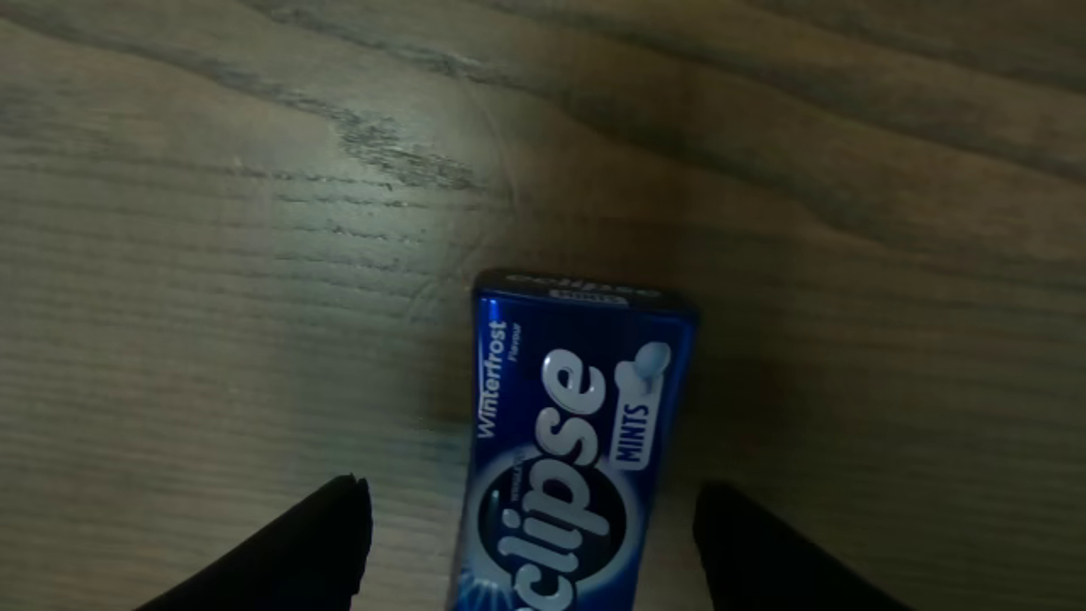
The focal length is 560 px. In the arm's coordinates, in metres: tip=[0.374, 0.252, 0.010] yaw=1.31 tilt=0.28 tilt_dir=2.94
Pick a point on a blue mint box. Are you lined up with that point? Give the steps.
Blue mint box: at (569, 459)
Where the gripper would land: (541, 481)
Gap right in the picture ~ 0.005 m
Gap up in the picture ~ 0.005 m
Picture right, in the arm's axes = (cos(yaw), sin(yaw)) = (cos(1.31), sin(1.31)) = (0.258, 0.966)
Picture up, in the arm's axes = (-sin(yaw), cos(yaw)) = (-0.966, 0.258)
Move = gap right * picture right + gap up * picture up = 0.005 * (0.258, 0.966) + 0.005 * (-0.966, 0.258) = (-0.004, 0.006) m
Goal = tip + move = (0.374, 0.252) + (-0.004, 0.006) = (0.370, 0.258) m
Length of the move = sqrt((-0.004)**2 + 0.006**2) = 0.007 m
Lined up (within 0.02 m)? 0.007 < 0.02, so yes
